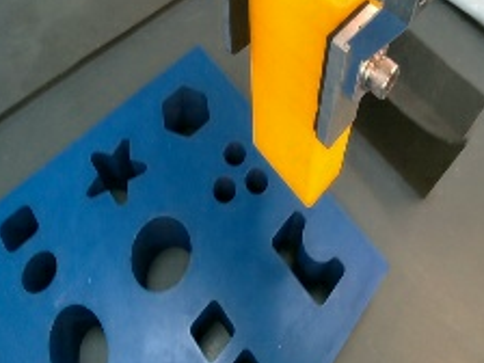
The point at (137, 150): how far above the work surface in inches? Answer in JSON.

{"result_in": 1.9}

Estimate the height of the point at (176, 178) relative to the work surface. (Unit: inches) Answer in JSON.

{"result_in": 1.9}

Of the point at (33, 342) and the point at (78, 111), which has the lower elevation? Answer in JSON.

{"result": "point at (78, 111)"}

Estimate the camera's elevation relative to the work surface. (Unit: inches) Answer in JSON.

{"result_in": 11.4}

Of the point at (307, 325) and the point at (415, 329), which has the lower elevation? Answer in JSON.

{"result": "point at (415, 329)"}

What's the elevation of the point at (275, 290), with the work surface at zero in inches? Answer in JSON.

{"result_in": 1.9}

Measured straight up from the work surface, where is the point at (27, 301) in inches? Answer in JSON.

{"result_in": 1.9}

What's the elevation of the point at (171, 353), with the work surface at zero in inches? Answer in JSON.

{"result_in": 1.9}

